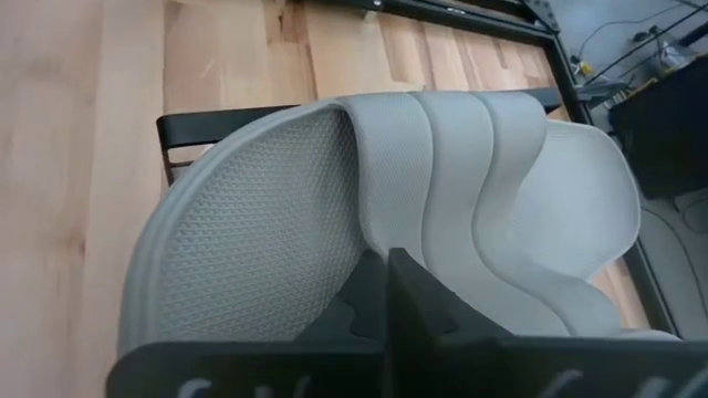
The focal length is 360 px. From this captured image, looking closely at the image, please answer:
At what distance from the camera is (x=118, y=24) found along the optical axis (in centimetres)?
27.1

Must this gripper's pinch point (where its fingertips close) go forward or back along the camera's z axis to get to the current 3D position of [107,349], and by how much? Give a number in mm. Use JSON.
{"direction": "forward", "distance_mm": 104}

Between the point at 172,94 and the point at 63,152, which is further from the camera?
the point at 172,94

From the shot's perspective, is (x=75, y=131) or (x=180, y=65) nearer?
(x=75, y=131)

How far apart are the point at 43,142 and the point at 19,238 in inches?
2.52

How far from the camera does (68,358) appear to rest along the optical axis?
206mm

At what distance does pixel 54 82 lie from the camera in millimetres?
244

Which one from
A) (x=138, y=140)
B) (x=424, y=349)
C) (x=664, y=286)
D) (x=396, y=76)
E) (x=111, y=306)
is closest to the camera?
(x=424, y=349)

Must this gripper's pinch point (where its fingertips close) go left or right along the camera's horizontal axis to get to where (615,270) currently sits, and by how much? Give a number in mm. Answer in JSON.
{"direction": "right", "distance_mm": 283}

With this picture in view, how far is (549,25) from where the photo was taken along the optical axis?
0.459 meters

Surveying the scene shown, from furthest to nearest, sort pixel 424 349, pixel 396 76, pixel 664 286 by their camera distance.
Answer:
pixel 664 286
pixel 396 76
pixel 424 349

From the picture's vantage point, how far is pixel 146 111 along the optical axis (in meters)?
0.261

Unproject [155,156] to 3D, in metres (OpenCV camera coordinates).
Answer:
(-0.140, -0.032, 0.254)

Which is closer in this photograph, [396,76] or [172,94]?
[172,94]

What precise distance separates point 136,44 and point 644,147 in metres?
0.583

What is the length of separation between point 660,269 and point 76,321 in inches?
22.51

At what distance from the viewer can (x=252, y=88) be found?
296 mm

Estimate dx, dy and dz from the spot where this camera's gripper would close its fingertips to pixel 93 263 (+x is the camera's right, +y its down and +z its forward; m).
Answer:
(-0.173, 0.021, 0.114)

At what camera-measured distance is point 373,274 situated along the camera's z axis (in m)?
0.087

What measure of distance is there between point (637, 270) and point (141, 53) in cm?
54.3

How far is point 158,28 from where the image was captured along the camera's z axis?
0.925ft

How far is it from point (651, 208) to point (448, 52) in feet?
1.039

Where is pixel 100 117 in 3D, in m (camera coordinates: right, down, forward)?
(-0.176, -0.059, 0.248)

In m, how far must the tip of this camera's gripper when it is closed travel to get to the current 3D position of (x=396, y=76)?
0.286

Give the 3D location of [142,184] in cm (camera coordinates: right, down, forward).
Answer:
(-14.5, -1.2, 24.6)

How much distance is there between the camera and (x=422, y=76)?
368 mm

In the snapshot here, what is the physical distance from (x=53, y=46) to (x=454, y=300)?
319 mm
